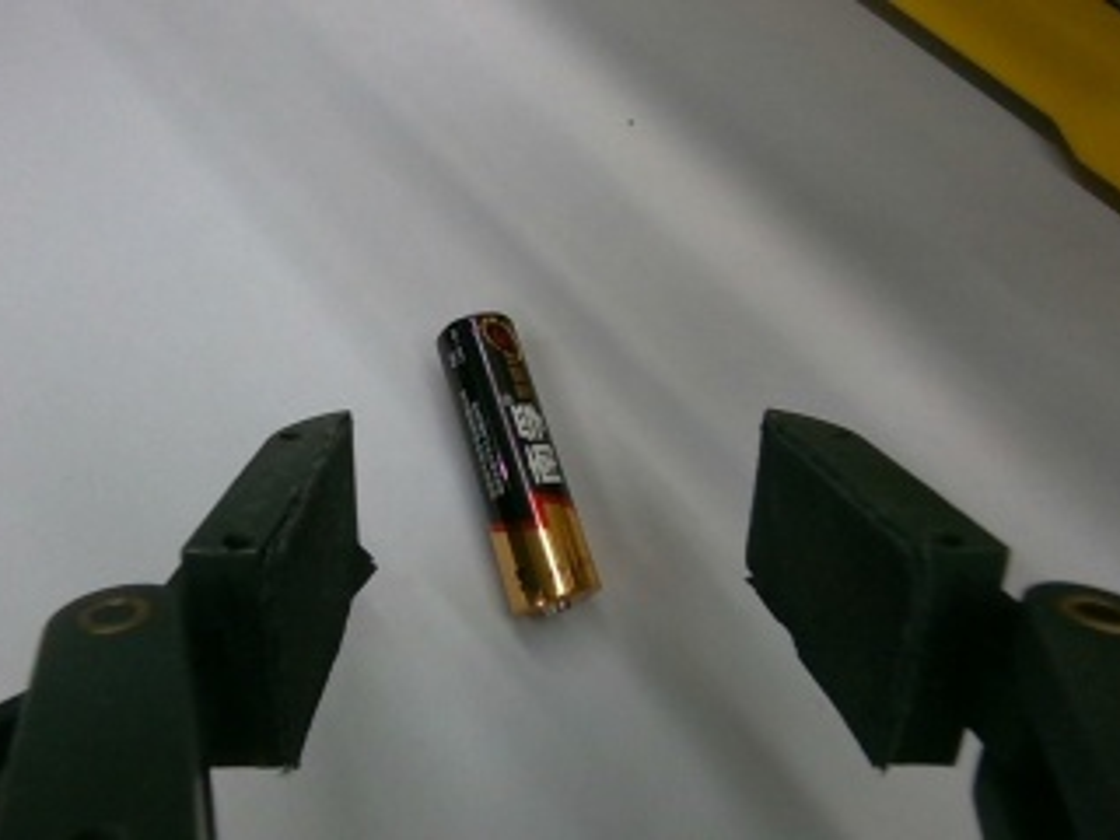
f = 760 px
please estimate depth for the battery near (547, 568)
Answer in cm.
Somewhere near 11.3 centimeters.
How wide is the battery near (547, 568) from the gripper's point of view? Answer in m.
roughly 0.013 meters
